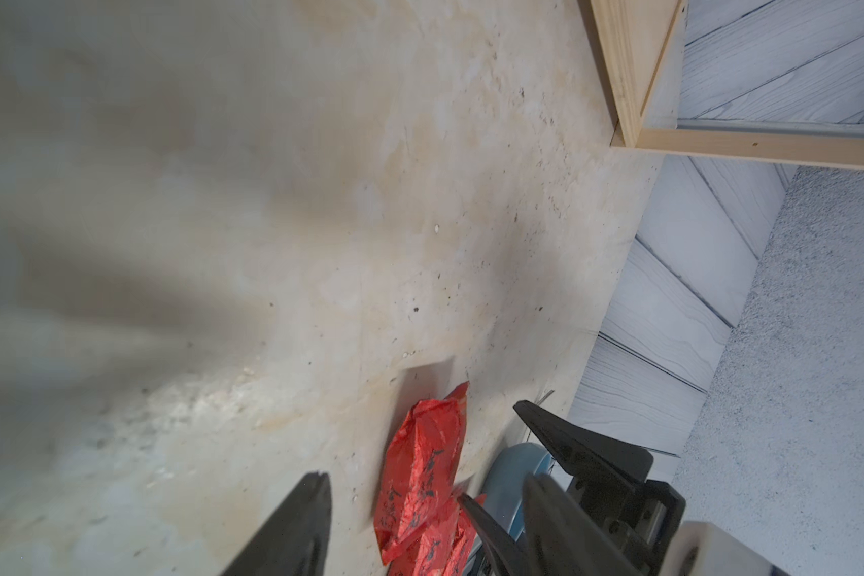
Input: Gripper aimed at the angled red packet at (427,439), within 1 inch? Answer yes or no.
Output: No
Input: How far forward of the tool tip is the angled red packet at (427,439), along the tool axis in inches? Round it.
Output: 3
